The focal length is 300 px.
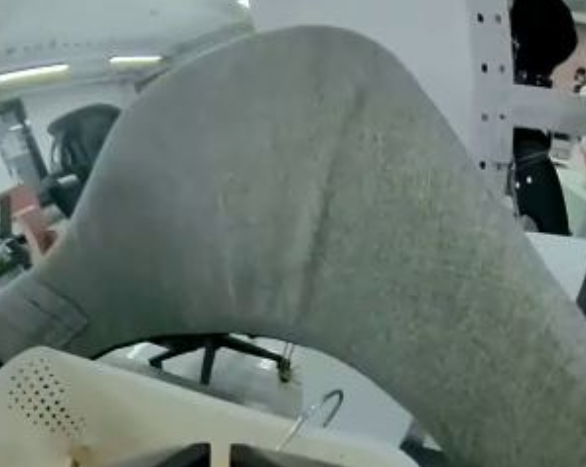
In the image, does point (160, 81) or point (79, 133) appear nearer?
point (160, 81)

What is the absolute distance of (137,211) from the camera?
0.27m

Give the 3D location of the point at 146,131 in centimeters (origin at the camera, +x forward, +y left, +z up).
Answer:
(26.1, 13.2, 10.2)

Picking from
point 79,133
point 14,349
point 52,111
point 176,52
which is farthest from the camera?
point 176,52

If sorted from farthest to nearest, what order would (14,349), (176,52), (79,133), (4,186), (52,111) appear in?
(176,52) → (52,111) → (4,186) → (79,133) → (14,349)

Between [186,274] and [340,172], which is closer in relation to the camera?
[340,172]

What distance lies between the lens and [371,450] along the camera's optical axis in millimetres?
130

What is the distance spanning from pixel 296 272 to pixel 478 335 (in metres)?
0.14

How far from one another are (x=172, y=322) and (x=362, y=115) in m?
0.26

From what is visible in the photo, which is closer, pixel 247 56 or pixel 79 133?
pixel 247 56

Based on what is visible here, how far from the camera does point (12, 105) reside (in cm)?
369.8

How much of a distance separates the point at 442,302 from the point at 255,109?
0.19 metres

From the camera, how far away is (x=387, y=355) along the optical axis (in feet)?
0.66

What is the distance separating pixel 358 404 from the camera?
62.5 cm

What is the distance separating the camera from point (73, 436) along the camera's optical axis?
8.26 inches

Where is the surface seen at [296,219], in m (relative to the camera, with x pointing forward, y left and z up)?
(0.238, -0.003, 0.011)

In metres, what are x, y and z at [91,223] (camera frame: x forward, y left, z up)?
(0.256, 0.196, 0.018)

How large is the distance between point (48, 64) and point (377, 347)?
5.66 meters

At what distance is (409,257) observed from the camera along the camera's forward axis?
177 mm

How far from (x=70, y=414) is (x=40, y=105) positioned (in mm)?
5956

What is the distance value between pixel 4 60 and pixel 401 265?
5386mm

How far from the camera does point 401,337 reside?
0.619 feet

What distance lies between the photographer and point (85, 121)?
0.60 meters
